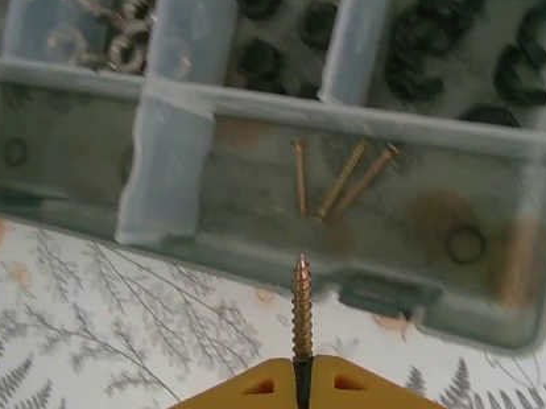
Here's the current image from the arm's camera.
If the image were rotated by 180 degrees, would the brass screw at <381, 164> lie to the right or left of the small black nut at <261, 60>?
=> left
With only the camera's flash lighting them and equally reflective surfaces, which should I tell someone will look brighter, the brass screw at <381, 164> or the tiny brass-coloured screw at <302, 293>?
=> the tiny brass-coloured screw
Suppose a sound pulse were emitted from the camera. Which would it hit later, the brass screw at <381, 164> or the tiny brass-coloured screw at <302, 293>?
=> the brass screw
Which side of the brass screw at <381, 164> is the inner side, facing the small black nut at <261, 60>, in the image, right or left?
=> left
